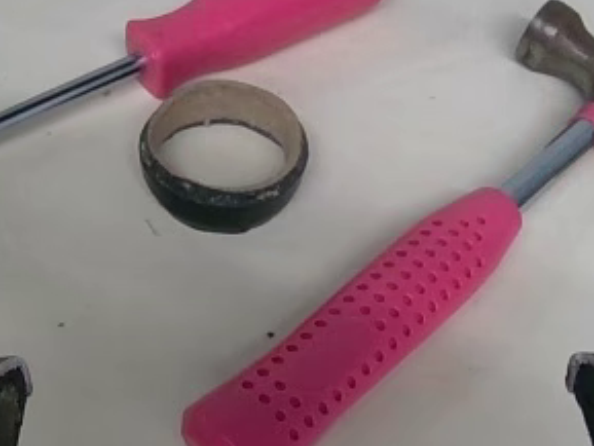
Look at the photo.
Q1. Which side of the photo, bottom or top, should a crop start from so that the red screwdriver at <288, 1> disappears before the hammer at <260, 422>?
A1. top

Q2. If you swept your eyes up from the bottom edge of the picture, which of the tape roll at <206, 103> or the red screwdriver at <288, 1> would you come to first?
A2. the tape roll

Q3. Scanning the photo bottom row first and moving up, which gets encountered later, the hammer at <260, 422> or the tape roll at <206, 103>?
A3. the tape roll

